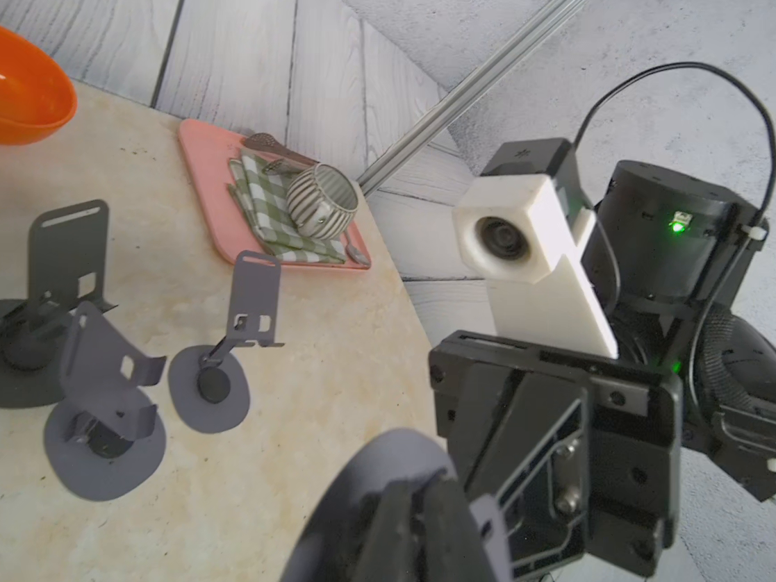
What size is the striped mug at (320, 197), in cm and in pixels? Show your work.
True size ≈ 9.8 cm
Opposite edges: (306, 170), (339, 235)
Apparent size = √((339 - 306)² + (235 - 170)²) = 73 px
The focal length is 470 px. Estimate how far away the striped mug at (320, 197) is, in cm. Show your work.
Distance from the camera = focal length × true size / apparent size = 470 × 9.8 / 73 = 63.1 cm
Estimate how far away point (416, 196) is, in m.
0.905
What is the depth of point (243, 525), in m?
0.405
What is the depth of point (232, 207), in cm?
60.6
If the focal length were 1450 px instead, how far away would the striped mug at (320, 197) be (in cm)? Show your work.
Distance from the camera = focal length × true size / apparent size = 1450 × 9.8 / 73 = 194.7 cm
